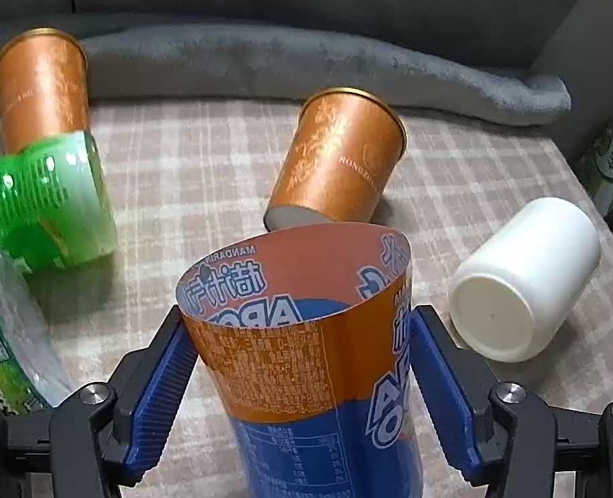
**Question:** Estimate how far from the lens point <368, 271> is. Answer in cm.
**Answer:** 10.6 cm.

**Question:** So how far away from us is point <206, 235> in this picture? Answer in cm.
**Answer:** 23.2 cm.

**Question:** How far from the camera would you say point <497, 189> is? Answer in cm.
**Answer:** 32.4 cm.

